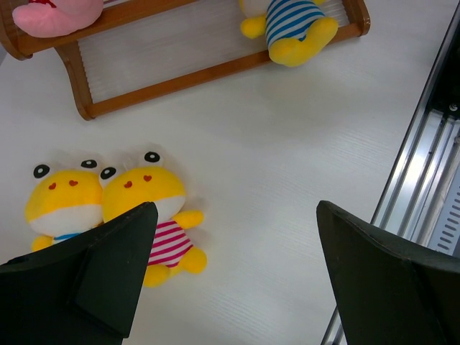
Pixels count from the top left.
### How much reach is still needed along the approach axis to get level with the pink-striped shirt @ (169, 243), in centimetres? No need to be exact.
~10 centimeters.

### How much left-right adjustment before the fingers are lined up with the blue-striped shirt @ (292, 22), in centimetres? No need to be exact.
Right: 8 centimeters.

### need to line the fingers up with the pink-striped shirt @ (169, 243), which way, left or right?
Left.

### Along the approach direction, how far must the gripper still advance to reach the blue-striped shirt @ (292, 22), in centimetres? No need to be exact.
~33 centimeters.

